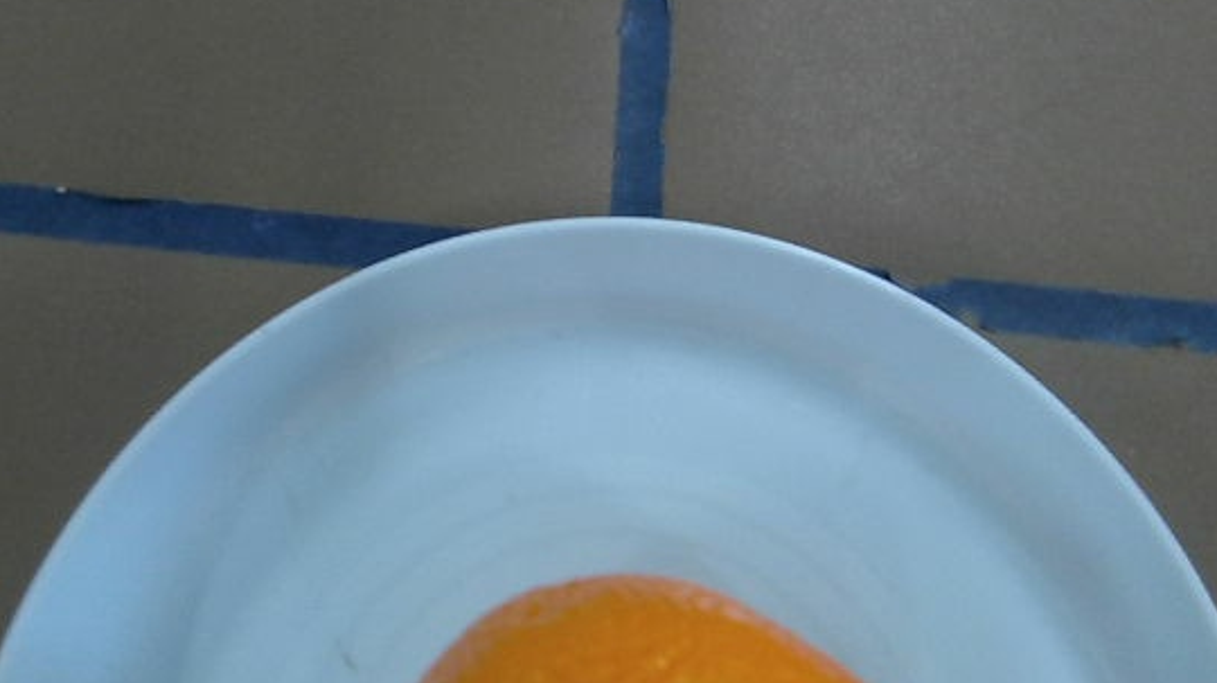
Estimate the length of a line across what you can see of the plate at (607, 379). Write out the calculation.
Physical span ≈ 18.0 cm
Edge pixels: (68, 525), (1164, 525)
Span in pixels = 1164 − 68 = 1096 px
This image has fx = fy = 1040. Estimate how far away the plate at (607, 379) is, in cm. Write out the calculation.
Distance from the camera = focal length × physical span ÷ span in pixels = 1040 × 18.0 ÷ 1096 = 17.1 cm
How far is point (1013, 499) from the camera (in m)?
0.177
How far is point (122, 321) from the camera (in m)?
0.192
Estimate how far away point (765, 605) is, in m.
0.179
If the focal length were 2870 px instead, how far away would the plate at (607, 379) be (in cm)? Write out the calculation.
Distance from the camera = focal length × physical span ÷ span in pixels = 2870 × 18.0 ÷ 1096 = 47.1 cm
